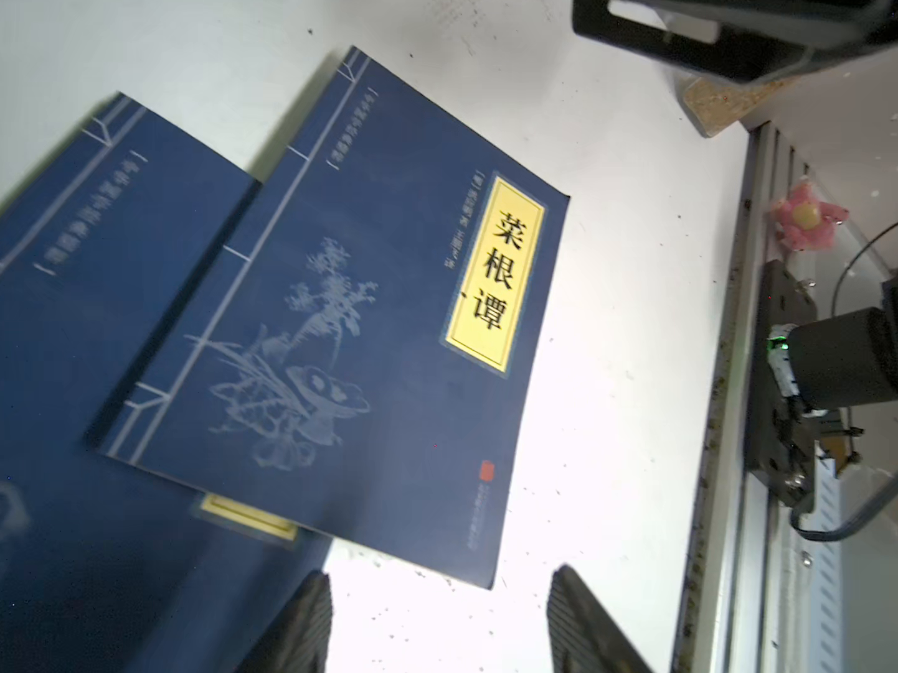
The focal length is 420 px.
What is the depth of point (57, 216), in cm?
12.7
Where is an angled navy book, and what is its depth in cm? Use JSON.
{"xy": [336, 380], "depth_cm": 14.7}
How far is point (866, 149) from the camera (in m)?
0.466
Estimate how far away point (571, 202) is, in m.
0.271
